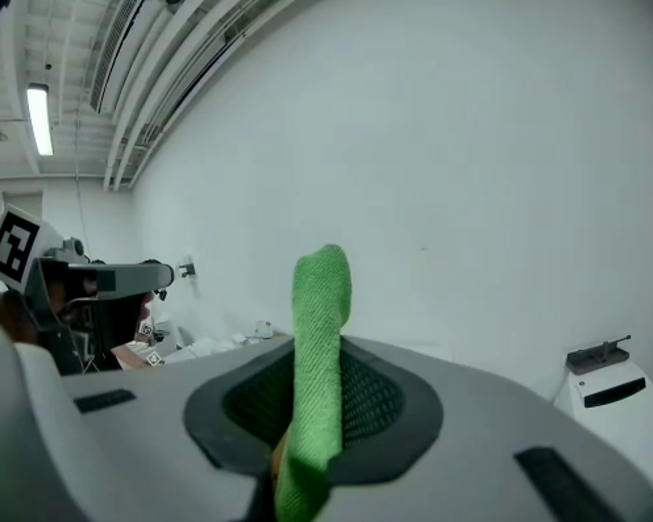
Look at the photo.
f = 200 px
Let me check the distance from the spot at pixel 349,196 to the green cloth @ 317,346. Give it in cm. about 75.2 centimeters
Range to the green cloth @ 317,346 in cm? about 9.4 centimeters
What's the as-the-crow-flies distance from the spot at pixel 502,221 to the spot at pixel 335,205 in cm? about 62.9 centimeters
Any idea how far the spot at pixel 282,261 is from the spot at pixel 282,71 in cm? about 107.1 centimeters
